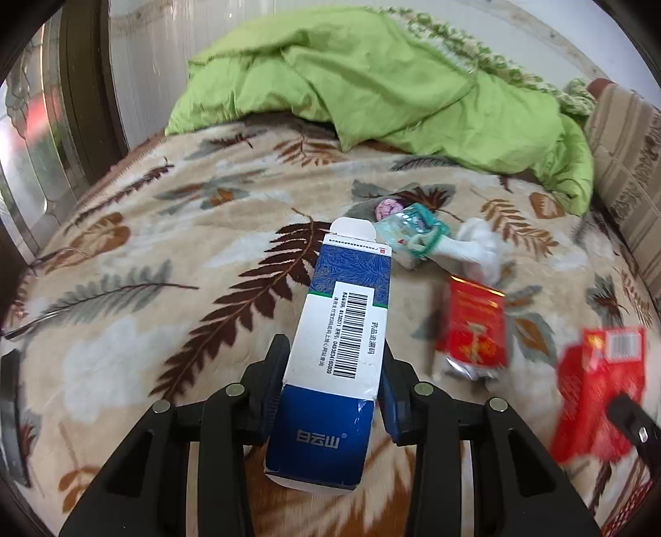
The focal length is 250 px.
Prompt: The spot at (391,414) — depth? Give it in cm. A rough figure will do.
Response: 7 cm

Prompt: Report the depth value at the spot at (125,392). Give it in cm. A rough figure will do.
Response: 12 cm

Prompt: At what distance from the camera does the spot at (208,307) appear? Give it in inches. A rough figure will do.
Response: 7 in

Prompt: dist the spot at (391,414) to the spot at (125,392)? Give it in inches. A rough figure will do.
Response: 7 in

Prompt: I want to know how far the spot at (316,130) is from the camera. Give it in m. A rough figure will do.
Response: 0.44 m

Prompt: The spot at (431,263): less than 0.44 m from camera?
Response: yep

